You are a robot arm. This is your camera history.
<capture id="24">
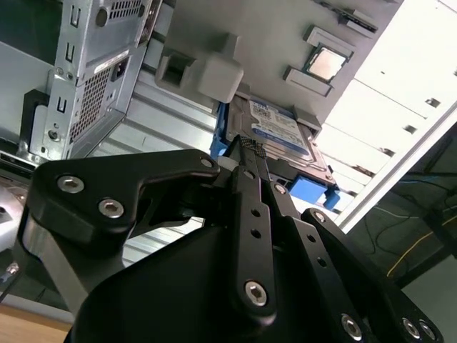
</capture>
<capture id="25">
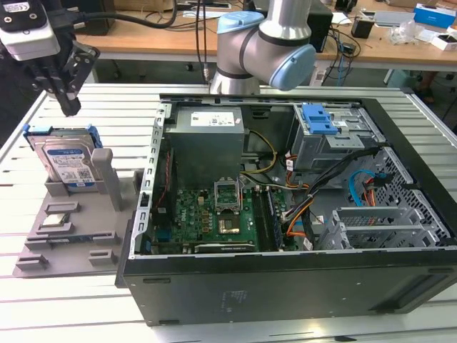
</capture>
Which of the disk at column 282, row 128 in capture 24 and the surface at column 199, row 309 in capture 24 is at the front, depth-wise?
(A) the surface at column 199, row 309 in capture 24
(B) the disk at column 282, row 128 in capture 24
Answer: (A)
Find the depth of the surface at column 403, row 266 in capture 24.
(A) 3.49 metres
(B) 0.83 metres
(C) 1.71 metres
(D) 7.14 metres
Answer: (C)
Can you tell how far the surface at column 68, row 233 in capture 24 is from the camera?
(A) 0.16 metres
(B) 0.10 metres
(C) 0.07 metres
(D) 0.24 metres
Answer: (C)
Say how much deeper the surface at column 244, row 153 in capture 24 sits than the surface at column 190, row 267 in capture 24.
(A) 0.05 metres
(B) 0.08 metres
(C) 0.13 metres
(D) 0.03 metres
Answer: (B)
